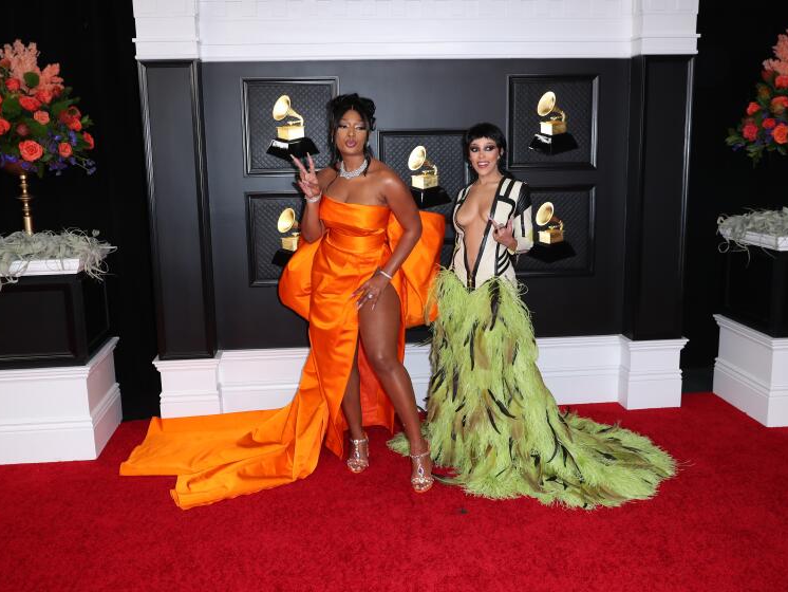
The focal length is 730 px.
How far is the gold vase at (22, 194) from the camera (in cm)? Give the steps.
Endpoints: (11, 162), (32, 233)
Actual span ≈ 36.6 cm
Span in the image = sqrt((32 - 11)^2 + (233 - 162)^2) = 74 px
Distance = focal length * actual span / span in the image = 730 * 36.6 / 74 = 361.1 cm
